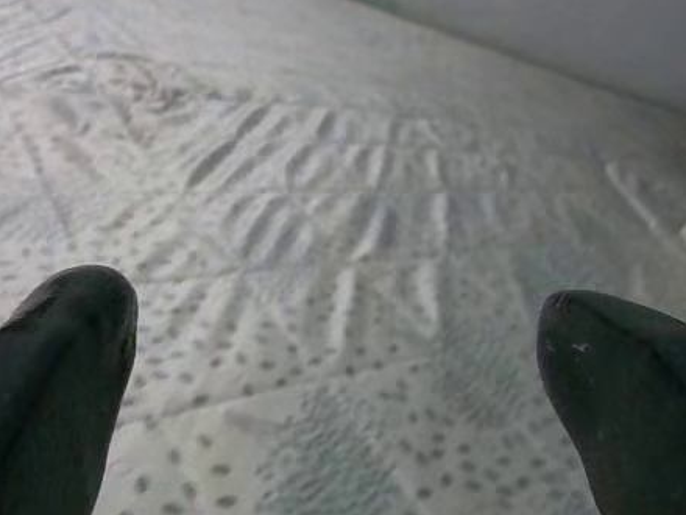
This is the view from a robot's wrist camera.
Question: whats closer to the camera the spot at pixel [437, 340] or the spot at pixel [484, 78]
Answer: The spot at pixel [437, 340].

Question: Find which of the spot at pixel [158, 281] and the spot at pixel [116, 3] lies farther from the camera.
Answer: The spot at pixel [116, 3].

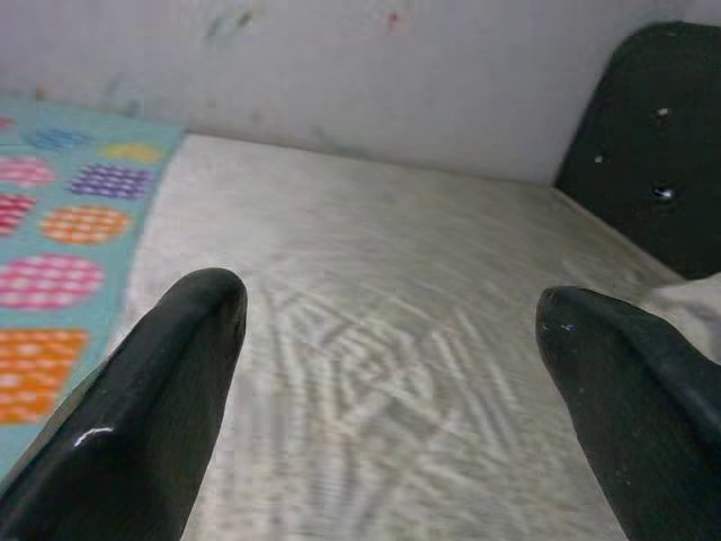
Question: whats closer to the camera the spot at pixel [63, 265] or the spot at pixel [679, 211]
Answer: The spot at pixel [63, 265].

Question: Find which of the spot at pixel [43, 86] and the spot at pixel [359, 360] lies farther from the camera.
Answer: The spot at pixel [43, 86].

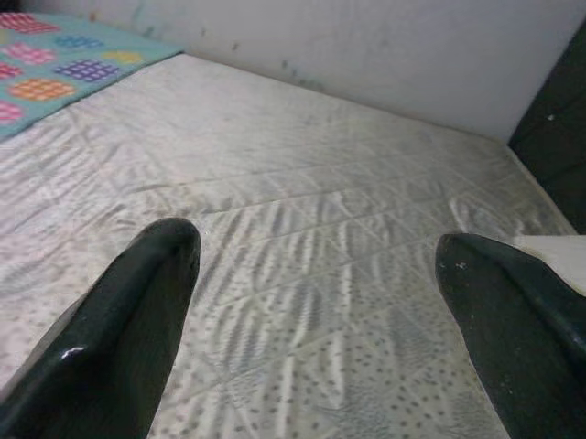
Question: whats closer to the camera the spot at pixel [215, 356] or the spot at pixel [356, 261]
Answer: The spot at pixel [215, 356].

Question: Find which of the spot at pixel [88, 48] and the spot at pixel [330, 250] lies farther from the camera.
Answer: The spot at pixel [88, 48].

